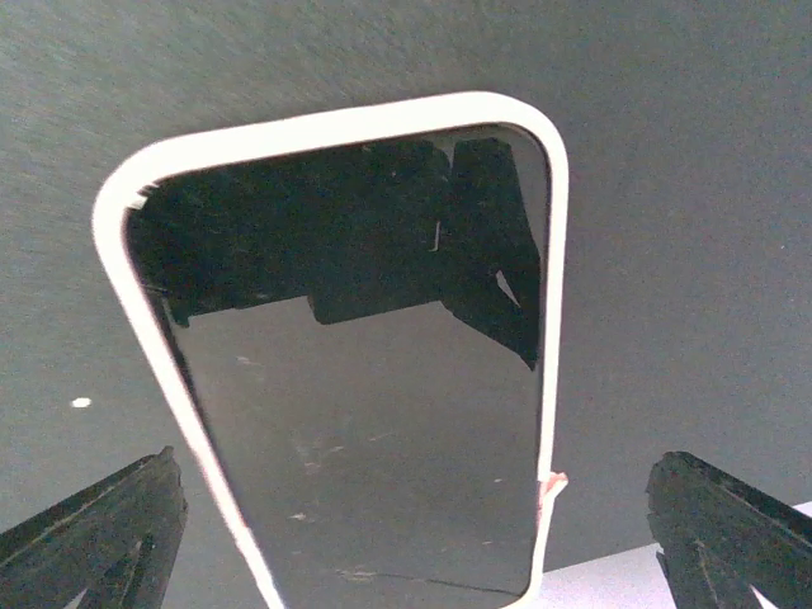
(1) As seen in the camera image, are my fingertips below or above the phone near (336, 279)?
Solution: Below
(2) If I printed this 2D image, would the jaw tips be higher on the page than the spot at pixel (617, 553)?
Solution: Yes
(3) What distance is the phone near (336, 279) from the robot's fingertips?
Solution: About 4.2 centimetres
